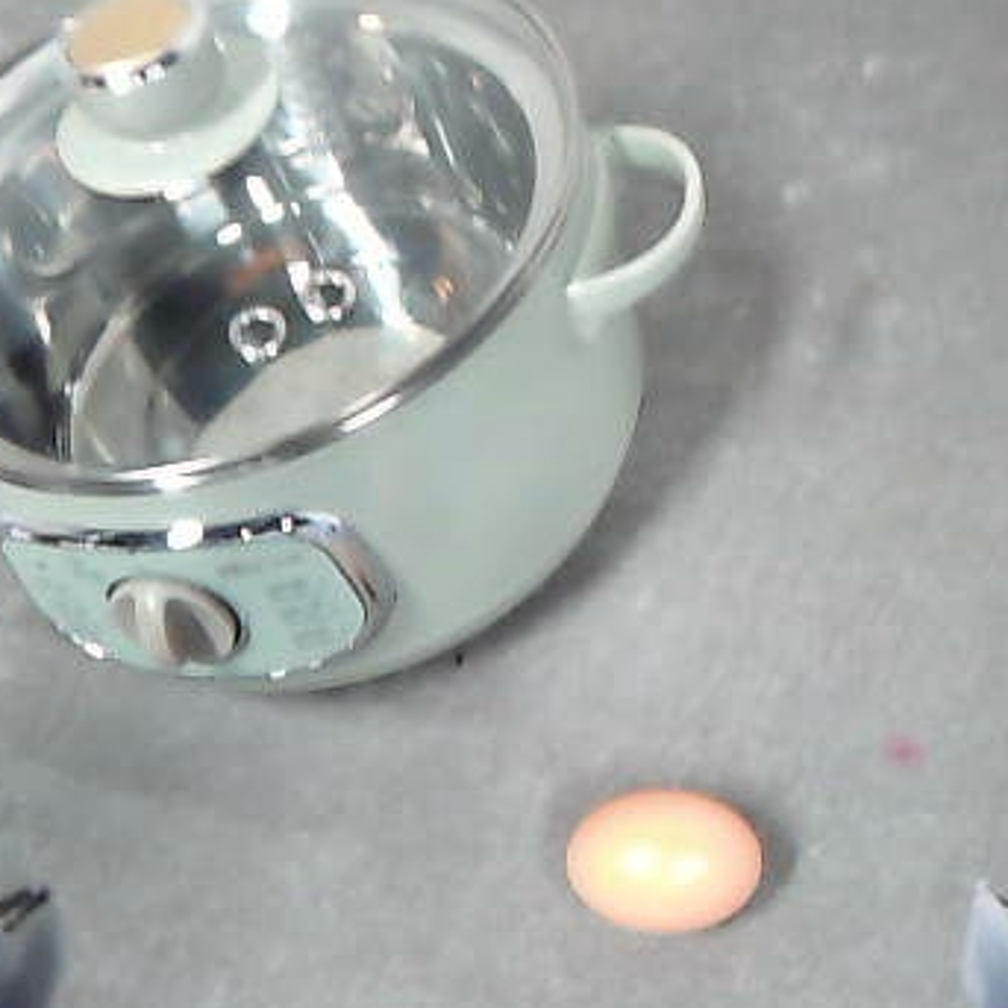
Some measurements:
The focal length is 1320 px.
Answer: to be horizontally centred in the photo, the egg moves left.
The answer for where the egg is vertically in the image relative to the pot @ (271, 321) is down.
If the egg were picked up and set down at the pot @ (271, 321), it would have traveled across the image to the left.
